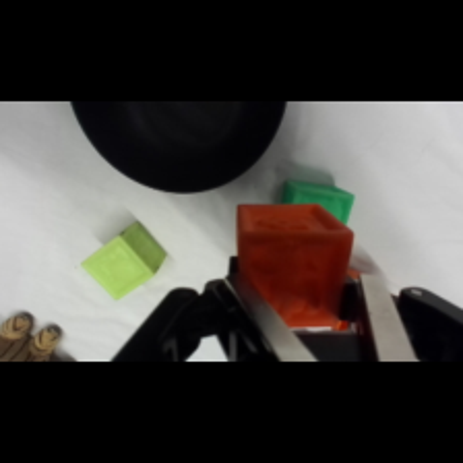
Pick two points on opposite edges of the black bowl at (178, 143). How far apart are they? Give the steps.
Physical span ≈ 14.6 cm
Opposite edges: (94, 146), (267, 146)
Span in pixels = 267 − 94 = 173 px
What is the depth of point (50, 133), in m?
0.269
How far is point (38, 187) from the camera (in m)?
0.286
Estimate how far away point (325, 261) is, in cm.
11.8
